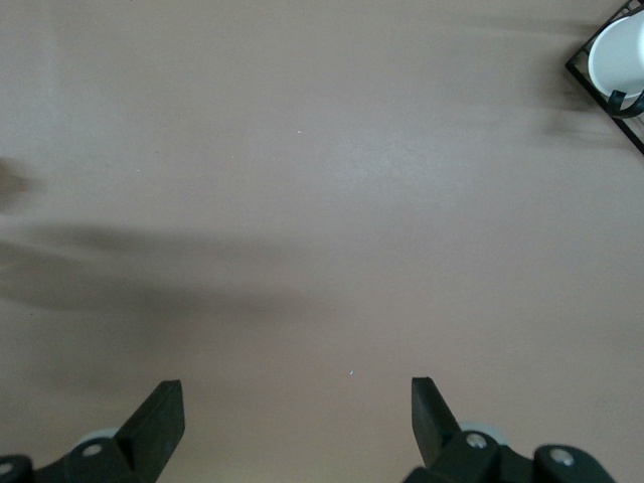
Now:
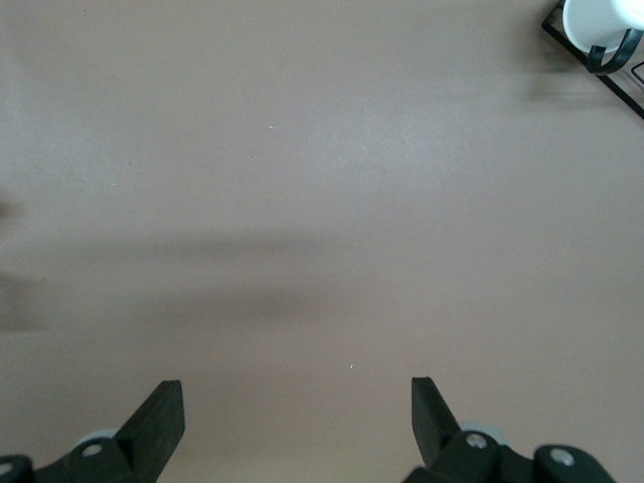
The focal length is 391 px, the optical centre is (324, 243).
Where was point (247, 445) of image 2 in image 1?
[239, 442]
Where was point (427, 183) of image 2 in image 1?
[443, 202]
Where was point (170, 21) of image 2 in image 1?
[213, 19]
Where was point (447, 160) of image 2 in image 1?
[464, 182]
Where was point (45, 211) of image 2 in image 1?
[66, 190]
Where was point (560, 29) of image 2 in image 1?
[584, 71]
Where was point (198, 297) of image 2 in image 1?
[208, 290]
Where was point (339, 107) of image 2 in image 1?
[367, 120]
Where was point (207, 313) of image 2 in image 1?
[215, 307]
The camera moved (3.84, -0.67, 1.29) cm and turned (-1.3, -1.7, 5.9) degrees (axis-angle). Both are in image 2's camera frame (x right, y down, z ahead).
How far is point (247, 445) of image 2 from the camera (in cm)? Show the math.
Same point in image 1: (239, 442)
Lens distortion: small
With the camera's turn undone = (239, 442) rotated by (1.3, 1.7, -5.9) degrees = (272, 437)
Disparity in x = 272 - 247 = 25 px
Pixels from centre = 272 - 324 = -52 px
Depth = (focal length * move right - pixels from centre * move ahead) / disparity = (391 * 3.84 - (-52) * 1.29) / 25 = (1501.44 - (-67.08)) / 25 = 1568.52 / 25 = 62.7 cm
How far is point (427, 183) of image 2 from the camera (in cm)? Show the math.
Same point in image 1: (443, 202)
Lens distortion: small
With the camera's turn undone = (443, 202) rotated by (1.3, 1.7, -5.9) degrees = (451, 180)
Disparity in x = 451 - 427 = 24 px
Pixels from centre = 451 - 324 = 127 px
Depth = (focal length * move right - pixels from centre * move ahead) / disparity = (391 * 3.84 - 127 * 1.29) / 24 = (1501.44 - 163.83) / 24 = 1337.61 / 24 = 55.7 cm
